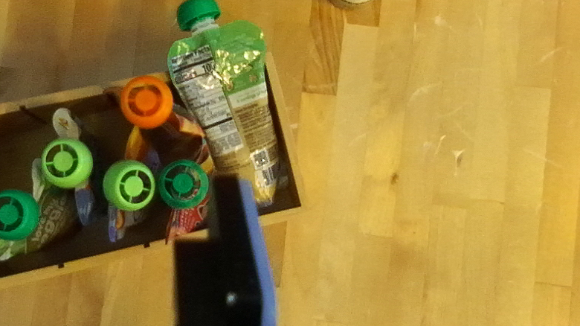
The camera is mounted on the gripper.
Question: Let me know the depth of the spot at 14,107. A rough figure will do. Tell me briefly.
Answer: 53 cm, roughly.

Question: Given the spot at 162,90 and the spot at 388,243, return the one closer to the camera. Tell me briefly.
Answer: The spot at 162,90, it seems.

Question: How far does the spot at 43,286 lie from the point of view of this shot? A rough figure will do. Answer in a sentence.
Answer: That's 62 cm.

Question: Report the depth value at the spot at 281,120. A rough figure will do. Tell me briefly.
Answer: 60 cm or so.

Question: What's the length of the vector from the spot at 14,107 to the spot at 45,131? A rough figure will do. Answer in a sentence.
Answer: It comes to 9 cm.

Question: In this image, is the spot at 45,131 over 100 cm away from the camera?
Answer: no

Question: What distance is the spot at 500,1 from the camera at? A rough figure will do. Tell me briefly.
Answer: 68 cm, roughly.

